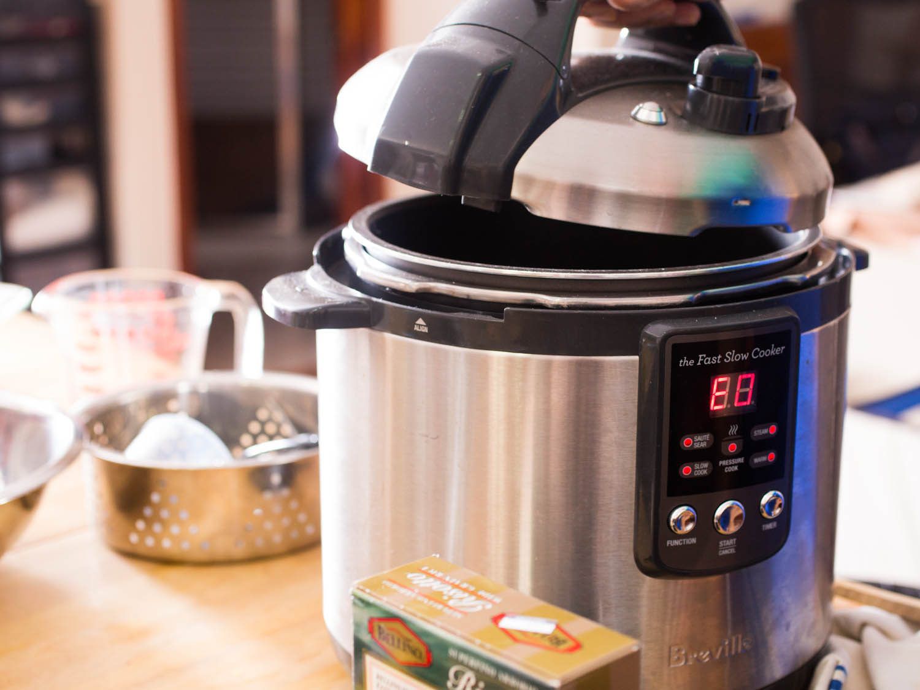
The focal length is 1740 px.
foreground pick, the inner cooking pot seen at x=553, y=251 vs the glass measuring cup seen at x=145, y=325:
inner cooking pot
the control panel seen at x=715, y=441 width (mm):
77
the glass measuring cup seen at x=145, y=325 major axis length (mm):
181
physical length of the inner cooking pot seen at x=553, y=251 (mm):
274
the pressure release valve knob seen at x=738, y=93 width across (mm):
55
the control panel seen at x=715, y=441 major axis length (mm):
129
